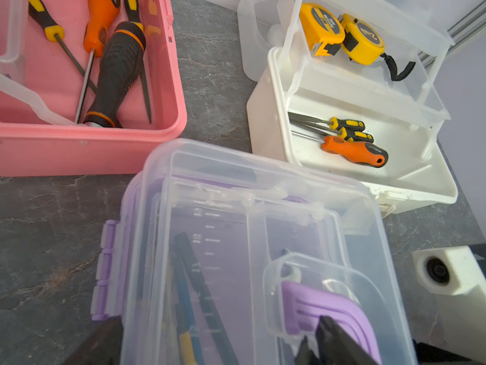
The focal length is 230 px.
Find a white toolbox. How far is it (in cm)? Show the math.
Position in the image: (416, 170)
Edge pixels: (247, 107), (444, 107)
Span in the image = 444 - 247 = 197 px
Real span ≈ 26.7 cm
Depth = focal length × real span / span in the image = 230 × 26.7 / 197 = 31.2 cm
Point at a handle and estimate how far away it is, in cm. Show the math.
Position in the image: (361, 153)
Edge pixels: (321, 145), (388, 158)
Span in the image = √((388 - 321)² + (158 - 145)²) = 68 px
Real span ≈ 10.0 cm
Depth = focal length × real span / span in the image = 230 × 10.0 / 68 = 33.8 cm
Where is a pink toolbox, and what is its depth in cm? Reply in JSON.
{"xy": [18, 146], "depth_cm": 14.4}
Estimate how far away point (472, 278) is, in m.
0.148
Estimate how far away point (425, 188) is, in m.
0.321
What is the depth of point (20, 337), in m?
0.156
